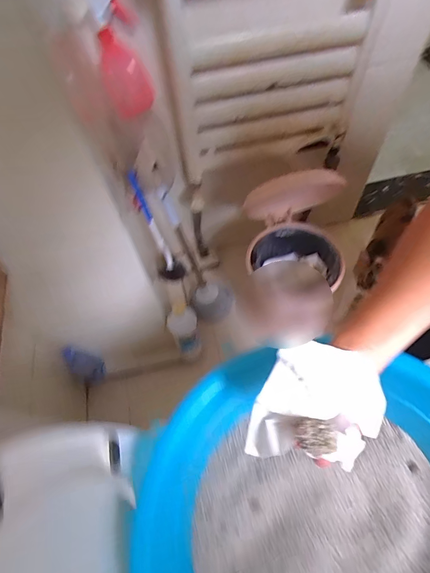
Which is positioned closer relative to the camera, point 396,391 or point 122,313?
point 396,391

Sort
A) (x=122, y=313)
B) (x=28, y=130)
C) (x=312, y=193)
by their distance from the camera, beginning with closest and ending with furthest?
(x=28, y=130) < (x=312, y=193) < (x=122, y=313)

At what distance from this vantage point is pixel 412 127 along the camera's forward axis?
1.72 meters

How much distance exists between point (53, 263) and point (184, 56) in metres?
0.55

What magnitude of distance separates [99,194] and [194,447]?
1.778 ft

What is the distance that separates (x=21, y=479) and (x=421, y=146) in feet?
7.10

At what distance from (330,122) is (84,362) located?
0.95 metres

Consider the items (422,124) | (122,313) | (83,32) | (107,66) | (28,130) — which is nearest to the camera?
(28,130)

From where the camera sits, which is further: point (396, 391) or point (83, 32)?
point (83, 32)

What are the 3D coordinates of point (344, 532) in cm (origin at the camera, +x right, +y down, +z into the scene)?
(17.7, 33.6, 44.0)

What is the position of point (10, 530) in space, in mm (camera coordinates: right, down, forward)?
(-151, 180, 239)

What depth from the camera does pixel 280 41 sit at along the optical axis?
0.66 meters

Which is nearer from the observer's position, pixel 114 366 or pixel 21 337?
pixel 21 337

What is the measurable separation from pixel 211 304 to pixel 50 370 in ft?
1.67

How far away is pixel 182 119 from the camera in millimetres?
745

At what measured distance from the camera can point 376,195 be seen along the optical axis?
4.373ft

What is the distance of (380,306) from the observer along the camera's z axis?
0.36 meters

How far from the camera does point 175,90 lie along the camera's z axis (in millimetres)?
679

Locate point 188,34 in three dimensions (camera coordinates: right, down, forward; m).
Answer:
(-0.048, -0.460, 0.589)

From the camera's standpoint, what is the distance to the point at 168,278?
91.4 cm

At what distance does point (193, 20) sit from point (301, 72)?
0.26 meters

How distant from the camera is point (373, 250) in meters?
0.97

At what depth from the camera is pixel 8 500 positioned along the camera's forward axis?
246mm
